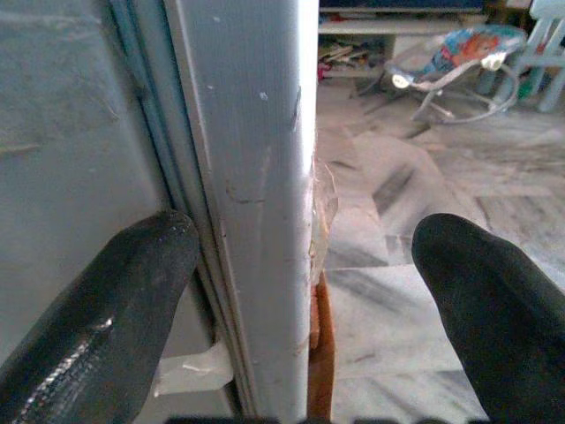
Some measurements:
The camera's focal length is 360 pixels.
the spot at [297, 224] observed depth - 11.6 cm
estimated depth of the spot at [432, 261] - 9.3 cm
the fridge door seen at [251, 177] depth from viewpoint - 10.1 cm
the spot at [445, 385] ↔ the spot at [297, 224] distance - 89.7 cm
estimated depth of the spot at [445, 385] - 82.9 cm
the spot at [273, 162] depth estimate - 9.9 cm
